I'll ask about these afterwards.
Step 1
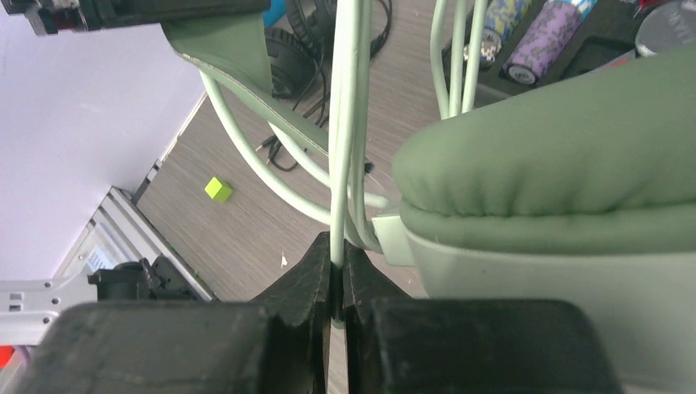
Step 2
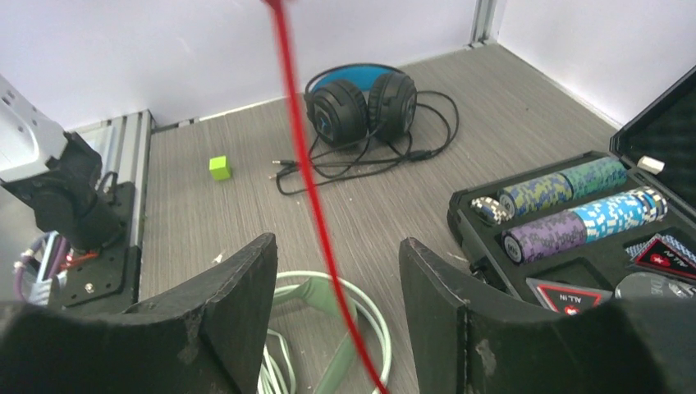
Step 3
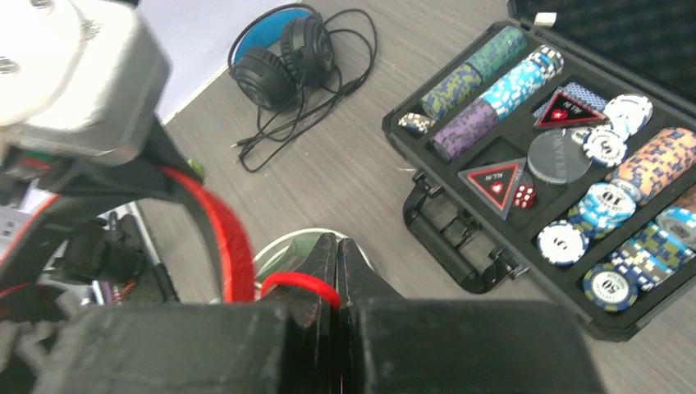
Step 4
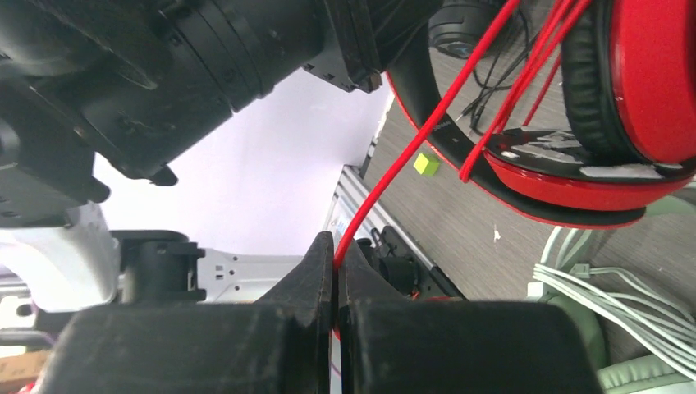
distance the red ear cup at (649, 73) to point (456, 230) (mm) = 397
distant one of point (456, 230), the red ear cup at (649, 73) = point (456, 230)
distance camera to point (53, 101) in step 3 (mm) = 86
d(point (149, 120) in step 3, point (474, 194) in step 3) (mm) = 339
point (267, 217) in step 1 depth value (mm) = 491
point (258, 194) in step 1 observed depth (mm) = 511
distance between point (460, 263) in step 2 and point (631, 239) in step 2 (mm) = 167
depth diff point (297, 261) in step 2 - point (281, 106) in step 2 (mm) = -225
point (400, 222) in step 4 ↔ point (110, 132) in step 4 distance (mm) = 525
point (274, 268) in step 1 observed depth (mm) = 465
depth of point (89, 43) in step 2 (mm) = 589
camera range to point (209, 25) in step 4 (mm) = 142
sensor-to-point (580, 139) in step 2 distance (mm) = 521
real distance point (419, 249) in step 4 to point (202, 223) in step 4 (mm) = 453
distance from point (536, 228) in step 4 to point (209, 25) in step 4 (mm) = 396
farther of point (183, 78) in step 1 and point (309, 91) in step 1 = point (183, 78) in step 1
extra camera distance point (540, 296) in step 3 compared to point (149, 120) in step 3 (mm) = 260
